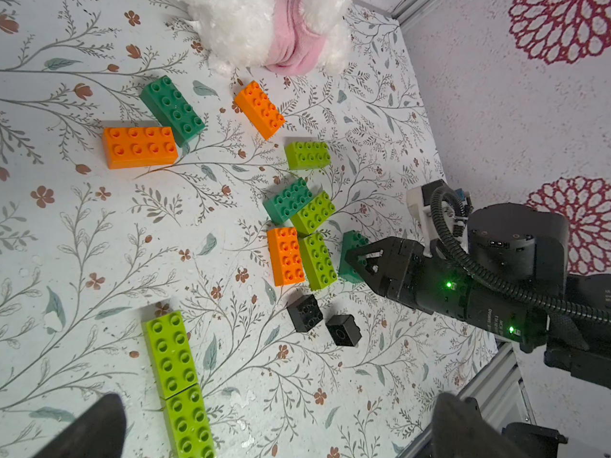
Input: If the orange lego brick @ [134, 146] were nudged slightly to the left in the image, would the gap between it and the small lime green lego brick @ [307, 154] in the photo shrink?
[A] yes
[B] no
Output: [B] no
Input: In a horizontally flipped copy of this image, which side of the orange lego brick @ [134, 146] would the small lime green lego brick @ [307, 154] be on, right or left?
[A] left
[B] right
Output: [A] left
